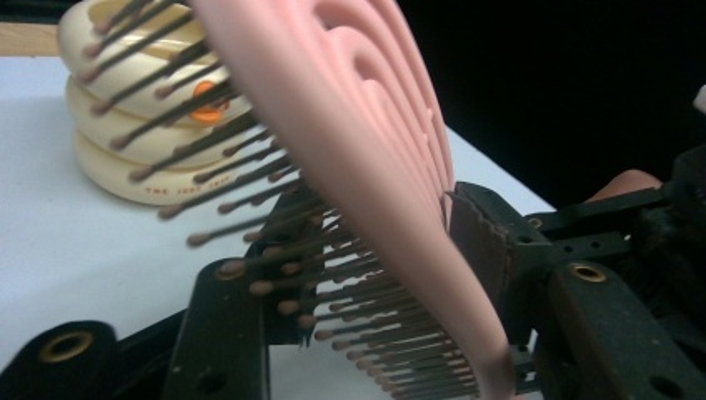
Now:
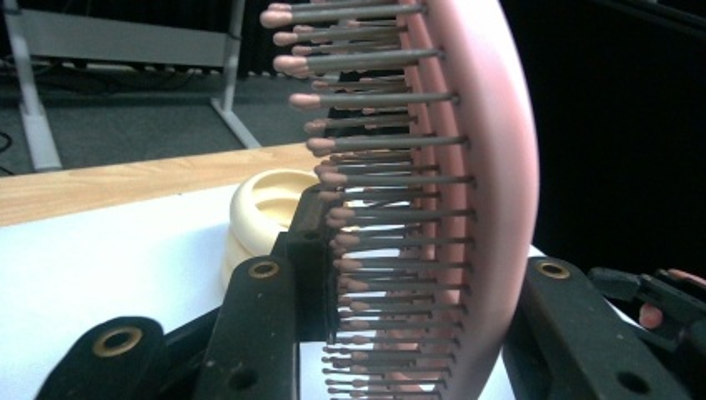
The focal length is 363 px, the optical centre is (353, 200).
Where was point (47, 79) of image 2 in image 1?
out of view
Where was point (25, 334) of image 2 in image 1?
out of view
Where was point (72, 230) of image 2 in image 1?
out of view
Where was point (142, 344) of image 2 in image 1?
on the gripper
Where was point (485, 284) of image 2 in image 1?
moved
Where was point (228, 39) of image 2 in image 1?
out of view
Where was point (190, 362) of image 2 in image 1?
on the gripper
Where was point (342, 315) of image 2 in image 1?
moved
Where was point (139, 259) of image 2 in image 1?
out of view
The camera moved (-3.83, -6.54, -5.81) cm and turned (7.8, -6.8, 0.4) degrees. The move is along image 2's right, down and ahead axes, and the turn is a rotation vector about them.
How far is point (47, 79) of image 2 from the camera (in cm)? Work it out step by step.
In image 1: out of view, so can't triangulate
Depth by eye ~ 159.1 cm
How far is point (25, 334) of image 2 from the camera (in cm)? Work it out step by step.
In image 1: out of view, so can't triangulate
Depth by eye ~ 23.9 cm
